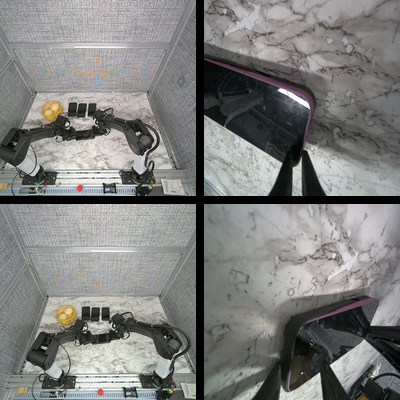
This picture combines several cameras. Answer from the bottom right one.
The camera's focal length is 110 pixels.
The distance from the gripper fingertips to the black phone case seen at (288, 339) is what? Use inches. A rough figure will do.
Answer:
1 in.
